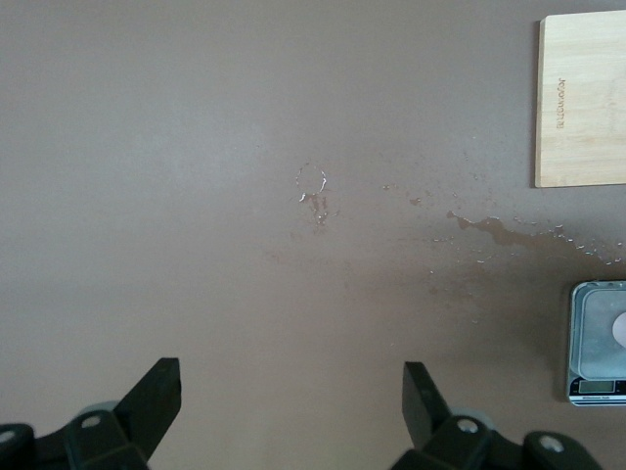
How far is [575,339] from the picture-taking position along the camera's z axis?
1.878 feet

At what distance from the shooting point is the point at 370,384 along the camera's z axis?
2.055ft

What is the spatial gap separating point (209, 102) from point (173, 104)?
0.184 ft

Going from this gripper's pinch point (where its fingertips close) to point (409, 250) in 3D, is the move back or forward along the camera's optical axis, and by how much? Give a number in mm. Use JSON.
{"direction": "forward", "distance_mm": 429}

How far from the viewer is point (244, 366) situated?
63.0 centimetres

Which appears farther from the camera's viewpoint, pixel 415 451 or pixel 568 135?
pixel 568 135

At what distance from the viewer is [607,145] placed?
1.817ft

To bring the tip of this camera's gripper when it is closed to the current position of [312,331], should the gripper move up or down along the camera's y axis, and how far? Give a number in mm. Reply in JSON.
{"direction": "down", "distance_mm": 88}

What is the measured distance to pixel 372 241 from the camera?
0.594m

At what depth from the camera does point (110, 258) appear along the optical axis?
2.009 ft

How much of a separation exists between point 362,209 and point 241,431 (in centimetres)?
43.0

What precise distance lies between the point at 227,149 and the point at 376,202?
24.3 centimetres

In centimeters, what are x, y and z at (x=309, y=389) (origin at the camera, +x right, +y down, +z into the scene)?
(-1.1, 25.0, 63.1)

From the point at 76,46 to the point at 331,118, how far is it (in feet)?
1.313

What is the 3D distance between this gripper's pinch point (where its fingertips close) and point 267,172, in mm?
457

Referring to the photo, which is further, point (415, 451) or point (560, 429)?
point (560, 429)

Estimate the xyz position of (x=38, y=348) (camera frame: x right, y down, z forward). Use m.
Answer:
(-0.471, 0.185, 0.637)

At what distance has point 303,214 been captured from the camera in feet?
1.943

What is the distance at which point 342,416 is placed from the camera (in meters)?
0.636

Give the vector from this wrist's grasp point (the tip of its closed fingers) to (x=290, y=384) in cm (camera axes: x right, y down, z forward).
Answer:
(-3.3, 18.0, 46.7)

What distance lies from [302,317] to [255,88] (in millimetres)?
363

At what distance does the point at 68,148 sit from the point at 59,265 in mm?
191

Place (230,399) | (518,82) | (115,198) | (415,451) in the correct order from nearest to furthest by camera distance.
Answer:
(415,451) < (518,82) < (115,198) < (230,399)

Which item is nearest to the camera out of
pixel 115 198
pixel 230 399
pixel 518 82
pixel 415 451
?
pixel 415 451

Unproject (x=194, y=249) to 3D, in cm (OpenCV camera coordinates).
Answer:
(-19.5, 1.6, 60.6)

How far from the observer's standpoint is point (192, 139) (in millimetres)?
582
